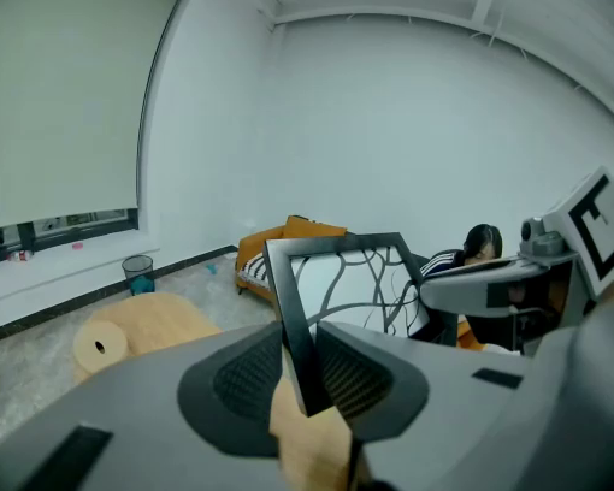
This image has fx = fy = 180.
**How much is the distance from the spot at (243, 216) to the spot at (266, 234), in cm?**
71 cm.

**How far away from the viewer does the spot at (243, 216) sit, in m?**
1.92 m.

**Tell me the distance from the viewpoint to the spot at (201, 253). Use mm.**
1636 mm.

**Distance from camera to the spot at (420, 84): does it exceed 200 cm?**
No.

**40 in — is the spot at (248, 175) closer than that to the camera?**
No.

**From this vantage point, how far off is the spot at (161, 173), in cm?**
103 cm.

